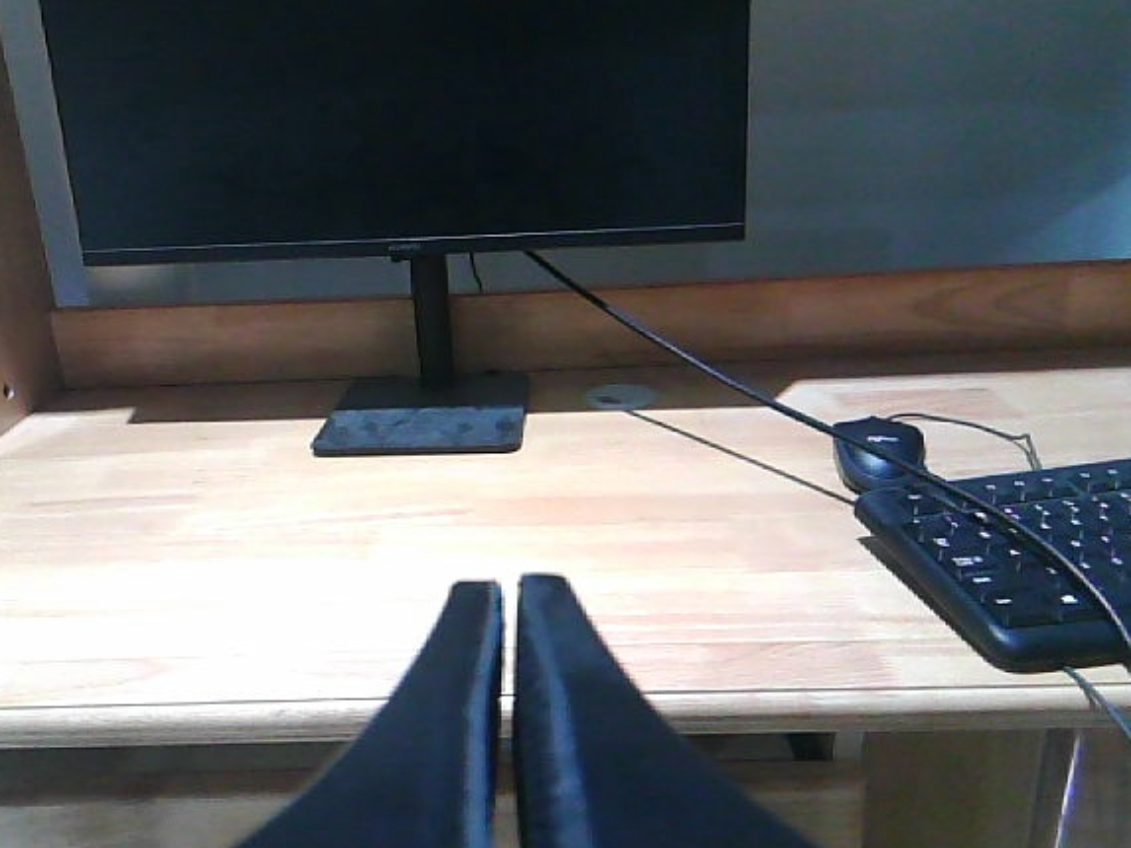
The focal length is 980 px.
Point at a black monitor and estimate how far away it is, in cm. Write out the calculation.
Position in the image: (393, 101)
Edges: (75, 210), (745, 210)
Apparent size = 745 − 75 = 670 px
Actual size ≈ 52.5 cm
Depth = focal length × actual size ÷ apparent size = 980 × 52.5 ÷ 670 = 76.8 cm
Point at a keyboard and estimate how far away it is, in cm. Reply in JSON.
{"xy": [1021, 557], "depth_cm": 53.8}
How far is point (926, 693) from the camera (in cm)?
48.3
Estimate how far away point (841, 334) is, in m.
0.95
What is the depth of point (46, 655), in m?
0.55
